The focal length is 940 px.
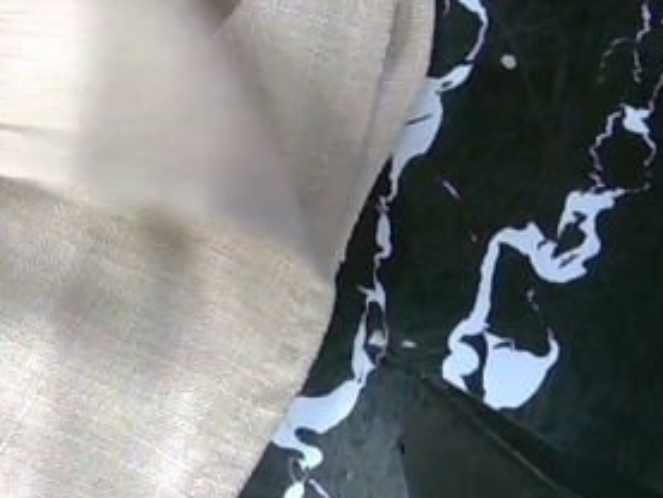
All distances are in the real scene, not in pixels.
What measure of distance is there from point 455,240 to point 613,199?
3.3cm

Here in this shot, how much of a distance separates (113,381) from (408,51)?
0.096 meters

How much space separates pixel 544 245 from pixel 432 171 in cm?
2.9

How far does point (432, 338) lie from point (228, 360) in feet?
0.158

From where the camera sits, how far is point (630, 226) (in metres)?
0.208

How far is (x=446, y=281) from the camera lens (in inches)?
8.53

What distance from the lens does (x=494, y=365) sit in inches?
8.55

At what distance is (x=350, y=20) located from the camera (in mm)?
197

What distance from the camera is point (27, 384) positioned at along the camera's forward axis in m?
0.196

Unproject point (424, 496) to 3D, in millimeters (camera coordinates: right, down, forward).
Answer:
(13, 36, 141)

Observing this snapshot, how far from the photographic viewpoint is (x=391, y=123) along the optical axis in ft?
0.687

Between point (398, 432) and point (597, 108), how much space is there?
3.29 inches

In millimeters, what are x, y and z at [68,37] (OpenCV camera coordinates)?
(-53, -43, 185)

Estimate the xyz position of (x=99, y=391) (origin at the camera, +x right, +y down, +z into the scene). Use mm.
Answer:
(-51, 31, 201)

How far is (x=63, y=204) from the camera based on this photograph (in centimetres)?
20.2

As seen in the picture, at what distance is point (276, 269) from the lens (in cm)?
20.1

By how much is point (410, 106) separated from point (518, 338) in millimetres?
56

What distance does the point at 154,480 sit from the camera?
0.655 ft
